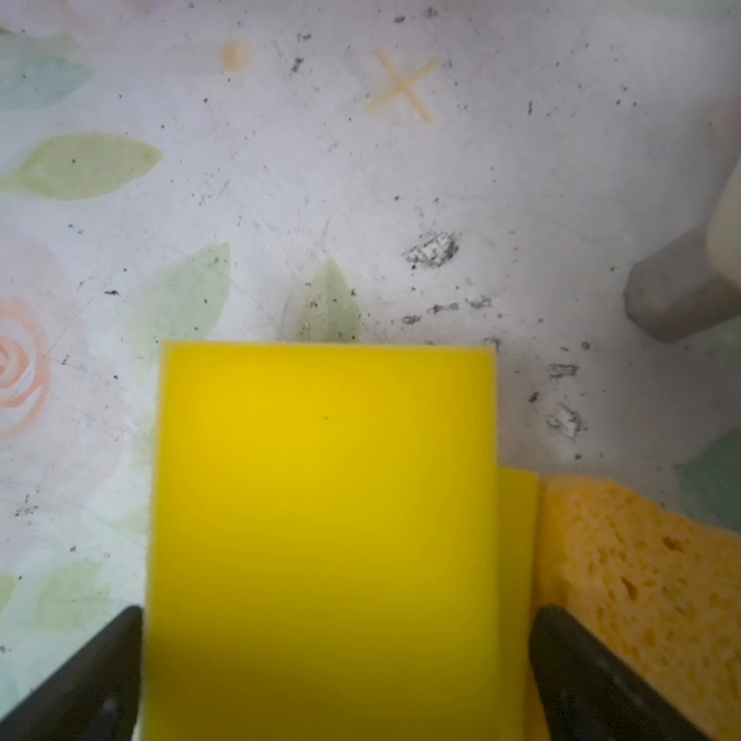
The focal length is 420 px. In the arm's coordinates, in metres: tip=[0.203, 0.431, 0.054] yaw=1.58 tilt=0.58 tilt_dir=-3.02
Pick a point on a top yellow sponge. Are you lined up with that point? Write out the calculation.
Top yellow sponge: at (322, 590)
Where the gripper would land: (336, 630)
Offset right in the picture ≈ -0.002 m
Offset up in the picture ≈ 0.013 m
Picture right, in the arm's axes = (cos(yaw), sin(yaw)) = (cos(1.58), sin(1.58)) = (-0.009, 1.000)
Picture up, in the arm's axes = (-sin(yaw), cos(yaw)) = (-1.000, -0.009)
Move = offset right · picture right + offset up · picture up = -0.002 · (-0.009, 1.000) + 0.013 · (-1.000, -0.009) = (-0.013, -0.002) m
Goal = tip + move = (0.203, 0.431) + (-0.013, -0.002) = (0.190, 0.429) m
Length of the move = √((-0.013)² + (-0.002)²) = 0.013 m
Lined up (within 0.02 m)? 0.013 < 0.02, so yes
